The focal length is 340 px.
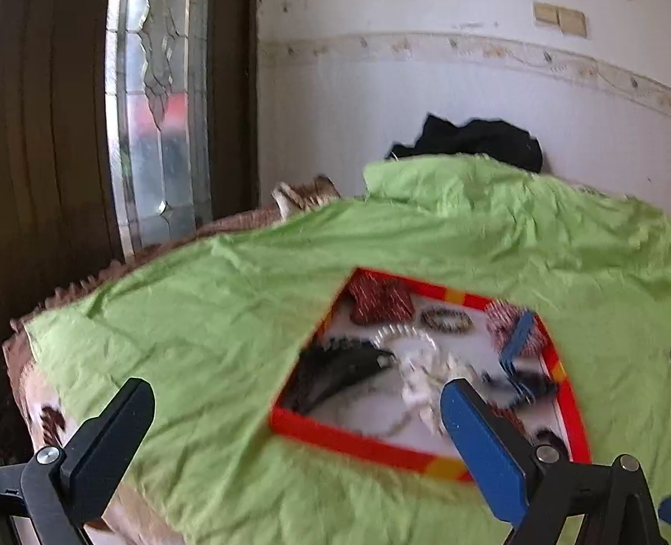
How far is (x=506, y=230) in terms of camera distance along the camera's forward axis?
0.639 meters

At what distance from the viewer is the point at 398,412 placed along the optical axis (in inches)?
10.32

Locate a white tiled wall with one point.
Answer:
[412, 96]

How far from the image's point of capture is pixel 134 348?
0.291 metres

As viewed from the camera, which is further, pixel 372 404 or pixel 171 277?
pixel 171 277

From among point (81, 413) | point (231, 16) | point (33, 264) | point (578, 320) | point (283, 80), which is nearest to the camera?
point (81, 413)

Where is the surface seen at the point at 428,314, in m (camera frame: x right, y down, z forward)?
(0.114, 0.050, 0.400)

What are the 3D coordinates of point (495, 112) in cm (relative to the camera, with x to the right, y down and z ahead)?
(48.8, -47.3, 85.2)

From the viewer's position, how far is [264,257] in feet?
1.651

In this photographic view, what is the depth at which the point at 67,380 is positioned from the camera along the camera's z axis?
254mm

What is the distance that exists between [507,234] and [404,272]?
0.932 ft

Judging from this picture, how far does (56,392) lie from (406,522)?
0.358 m

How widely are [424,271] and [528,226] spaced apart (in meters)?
0.297

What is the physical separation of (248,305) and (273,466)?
212mm

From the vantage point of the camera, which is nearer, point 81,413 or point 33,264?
point 81,413

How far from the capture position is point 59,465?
49mm

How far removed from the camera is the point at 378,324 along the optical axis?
37.6 cm

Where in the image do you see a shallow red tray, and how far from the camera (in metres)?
(357,442), 0.211 metres

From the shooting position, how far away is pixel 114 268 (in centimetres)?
49.2
